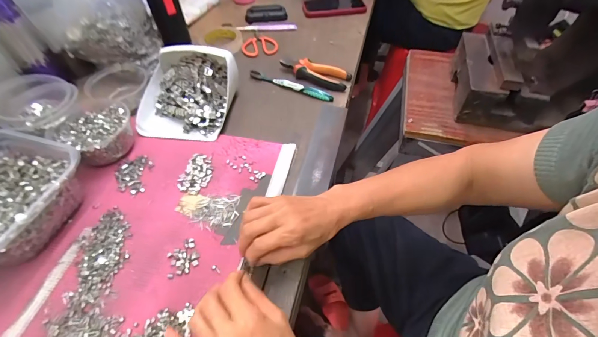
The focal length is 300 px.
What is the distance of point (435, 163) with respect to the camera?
0.408 metres

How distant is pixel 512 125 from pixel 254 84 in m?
0.509

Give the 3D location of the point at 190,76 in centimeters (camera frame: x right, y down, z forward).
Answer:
(-19.5, -16.4, 54.2)

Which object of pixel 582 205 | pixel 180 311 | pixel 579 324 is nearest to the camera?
pixel 579 324

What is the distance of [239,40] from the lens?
0.735 metres

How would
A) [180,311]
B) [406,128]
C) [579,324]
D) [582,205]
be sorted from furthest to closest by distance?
[406,128], [180,311], [582,205], [579,324]

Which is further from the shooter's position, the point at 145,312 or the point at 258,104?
the point at 258,104

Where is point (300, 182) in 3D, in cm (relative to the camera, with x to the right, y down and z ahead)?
(0.3, 2.1, 45.6)

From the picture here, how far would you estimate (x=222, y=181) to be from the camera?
1.506 feet

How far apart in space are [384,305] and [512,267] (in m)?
0.327

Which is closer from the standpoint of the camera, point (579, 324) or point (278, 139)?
point (579, 324)

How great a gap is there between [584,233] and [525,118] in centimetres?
41.0

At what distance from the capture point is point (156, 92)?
562 millimetres

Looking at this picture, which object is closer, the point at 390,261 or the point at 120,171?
the point at 120,171

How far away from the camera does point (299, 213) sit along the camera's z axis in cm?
34.0

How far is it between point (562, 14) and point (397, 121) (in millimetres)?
507

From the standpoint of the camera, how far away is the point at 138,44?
588 millimetres

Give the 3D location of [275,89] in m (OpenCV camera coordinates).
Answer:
(-0.047, -0.161, 0.615)

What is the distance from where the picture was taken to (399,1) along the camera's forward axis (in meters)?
1.120

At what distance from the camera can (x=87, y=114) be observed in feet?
1.637

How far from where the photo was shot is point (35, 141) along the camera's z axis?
41.6 cm

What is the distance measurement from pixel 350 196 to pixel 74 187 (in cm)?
37.8
